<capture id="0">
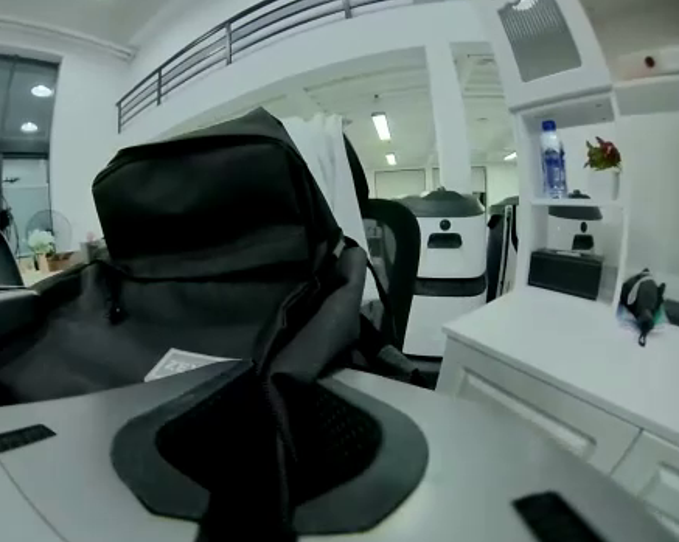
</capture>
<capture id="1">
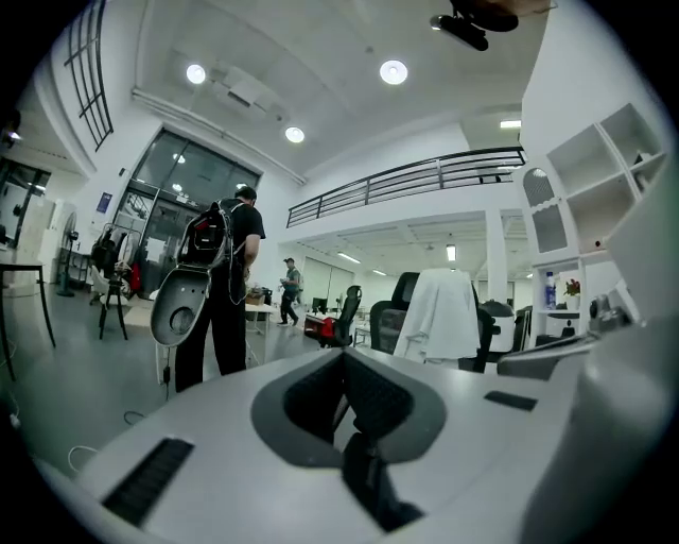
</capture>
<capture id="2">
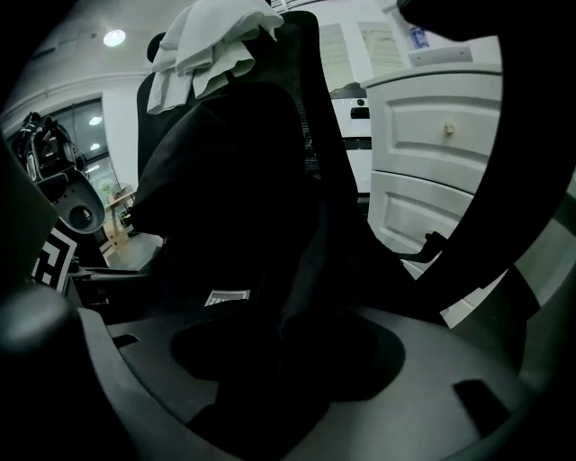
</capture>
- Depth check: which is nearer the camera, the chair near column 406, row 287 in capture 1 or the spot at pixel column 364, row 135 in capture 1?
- The chair near column 406, row 287 in capture 1
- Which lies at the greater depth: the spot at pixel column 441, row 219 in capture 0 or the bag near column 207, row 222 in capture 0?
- The spot at pixel column 441, row 219 in capture 0
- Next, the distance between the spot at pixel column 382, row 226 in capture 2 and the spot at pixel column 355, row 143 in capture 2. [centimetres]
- 85 centimetres
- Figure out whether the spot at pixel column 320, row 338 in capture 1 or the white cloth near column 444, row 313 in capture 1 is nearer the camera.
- The white cloth near column 444, row 313 in capture 1
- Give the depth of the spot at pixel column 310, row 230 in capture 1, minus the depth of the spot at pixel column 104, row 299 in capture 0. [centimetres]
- 379 centimetres
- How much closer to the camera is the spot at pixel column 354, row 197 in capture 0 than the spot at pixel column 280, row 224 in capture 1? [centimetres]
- 411 centimetres
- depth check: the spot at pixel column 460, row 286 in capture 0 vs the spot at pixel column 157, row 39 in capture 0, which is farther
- The spot at pixel column 157, row 39 in capture 0
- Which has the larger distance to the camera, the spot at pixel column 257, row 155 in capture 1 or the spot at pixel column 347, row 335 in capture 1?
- The spot at pixel column 257, row 155 in capture 1
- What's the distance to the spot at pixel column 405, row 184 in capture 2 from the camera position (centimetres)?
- 25 centimetres
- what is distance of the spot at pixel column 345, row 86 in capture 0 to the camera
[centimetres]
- 251 centimetres
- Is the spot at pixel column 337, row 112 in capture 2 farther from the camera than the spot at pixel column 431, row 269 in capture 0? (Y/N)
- N
